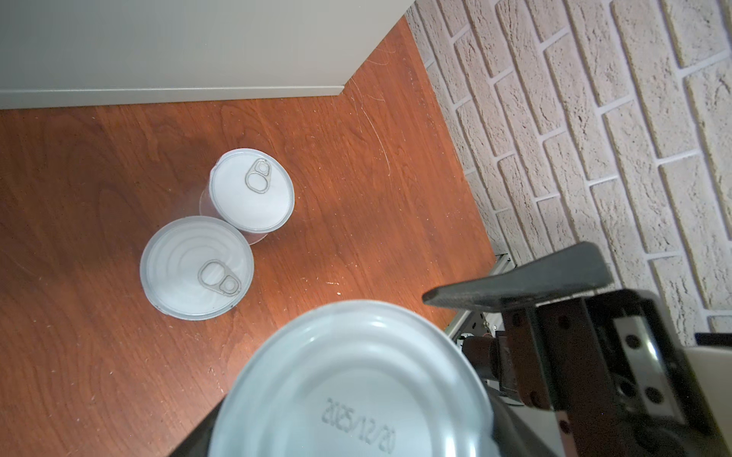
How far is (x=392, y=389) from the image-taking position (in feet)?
0.24

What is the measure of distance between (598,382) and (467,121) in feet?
2.00

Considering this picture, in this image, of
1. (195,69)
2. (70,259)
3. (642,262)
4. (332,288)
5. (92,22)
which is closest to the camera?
(92,22)

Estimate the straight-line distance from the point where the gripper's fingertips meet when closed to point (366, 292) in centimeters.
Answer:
27.6

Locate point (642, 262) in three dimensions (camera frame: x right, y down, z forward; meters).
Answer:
(0.542, 0.043, 0.491)

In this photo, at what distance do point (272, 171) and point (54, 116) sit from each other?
6.71 inches

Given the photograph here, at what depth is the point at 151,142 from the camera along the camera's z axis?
245 mm

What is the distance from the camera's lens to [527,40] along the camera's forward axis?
0.49m

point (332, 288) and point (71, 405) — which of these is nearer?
point (71, 405)

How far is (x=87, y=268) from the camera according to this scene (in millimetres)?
203

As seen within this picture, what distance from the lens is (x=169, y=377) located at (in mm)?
222

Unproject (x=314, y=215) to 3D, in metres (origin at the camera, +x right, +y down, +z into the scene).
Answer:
(-0.059, -0.028, 0.339)

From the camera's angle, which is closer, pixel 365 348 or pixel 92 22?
pixel 365 348

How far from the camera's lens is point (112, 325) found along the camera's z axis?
0.21 m

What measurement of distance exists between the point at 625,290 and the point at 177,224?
0.896ft

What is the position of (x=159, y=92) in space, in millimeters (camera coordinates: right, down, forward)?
(-189, -129, 243)

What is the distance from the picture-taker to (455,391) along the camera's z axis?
0.07m

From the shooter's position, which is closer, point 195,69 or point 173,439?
point 173,439

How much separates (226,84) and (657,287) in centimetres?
78.1

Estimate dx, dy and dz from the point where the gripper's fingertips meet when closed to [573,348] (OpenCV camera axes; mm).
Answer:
(111, 2, 38)

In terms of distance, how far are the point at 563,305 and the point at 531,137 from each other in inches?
20.69

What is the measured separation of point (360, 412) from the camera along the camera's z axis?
0.230 ft

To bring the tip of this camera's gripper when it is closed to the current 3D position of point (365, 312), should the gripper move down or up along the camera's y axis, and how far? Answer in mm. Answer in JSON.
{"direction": "up", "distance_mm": 31}

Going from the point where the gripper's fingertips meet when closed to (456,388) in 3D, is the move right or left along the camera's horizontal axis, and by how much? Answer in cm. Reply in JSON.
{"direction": "right", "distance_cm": 2.8}

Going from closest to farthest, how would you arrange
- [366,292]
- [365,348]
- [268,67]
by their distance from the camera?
1. [365,348]
2. [268,67]
3. [366,292]

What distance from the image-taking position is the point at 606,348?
127 mm

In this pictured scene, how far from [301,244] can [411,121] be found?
13.64 inches
